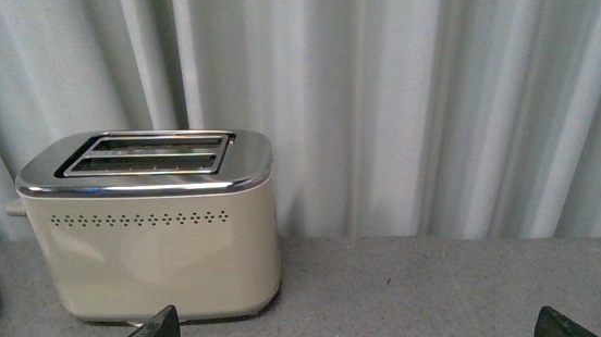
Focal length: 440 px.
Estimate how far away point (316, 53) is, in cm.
53.4
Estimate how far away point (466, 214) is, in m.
0.649
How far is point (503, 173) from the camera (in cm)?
61.9
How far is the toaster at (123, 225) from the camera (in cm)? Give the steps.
True size ≈ 23.8 cm
Opposite edges: (33, 228), (275, 222)
Size in the image = sqrt((275 - 33)^2 + (228 - 222)^2) = 242 px
Distance from the camera = focal length * true size / size in the image = 440 * 23.8 / 242 = 43.3 cm
